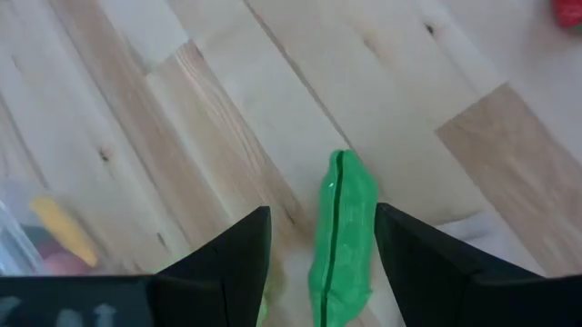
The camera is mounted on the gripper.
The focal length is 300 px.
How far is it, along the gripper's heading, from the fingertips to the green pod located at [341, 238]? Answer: The green pod located at [341, 238] is 29 millimetres ahead.
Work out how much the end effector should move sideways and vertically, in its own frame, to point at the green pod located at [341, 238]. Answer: The alignment correction needed for the green pod located at [341, 238] in the gripper frame is 13 millimetres right and 28 millimetres down.
